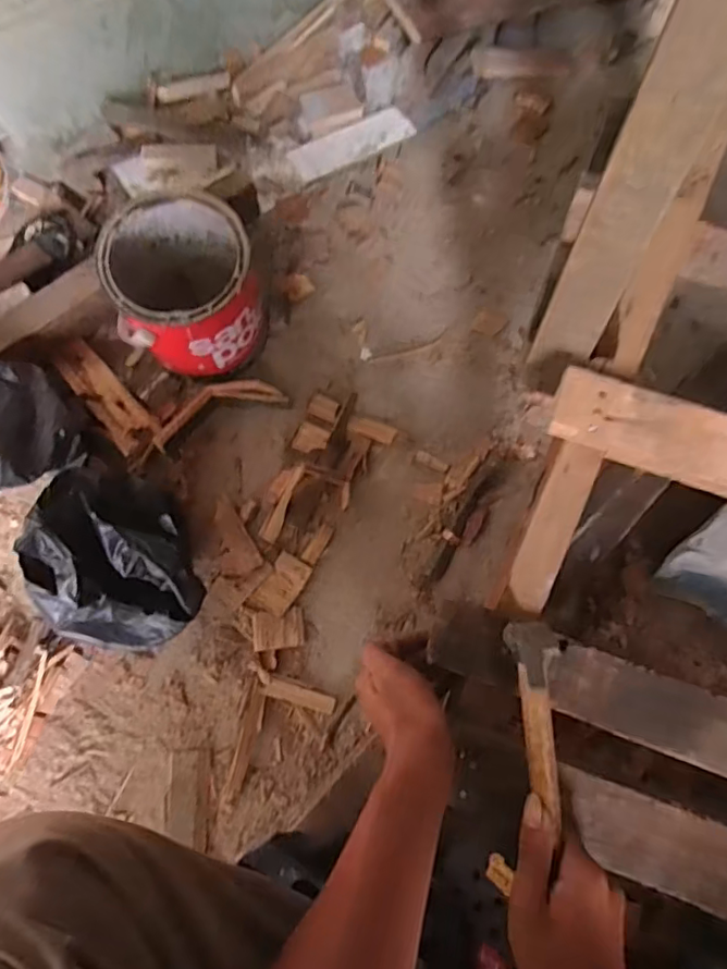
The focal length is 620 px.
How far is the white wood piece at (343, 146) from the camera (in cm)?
86.6
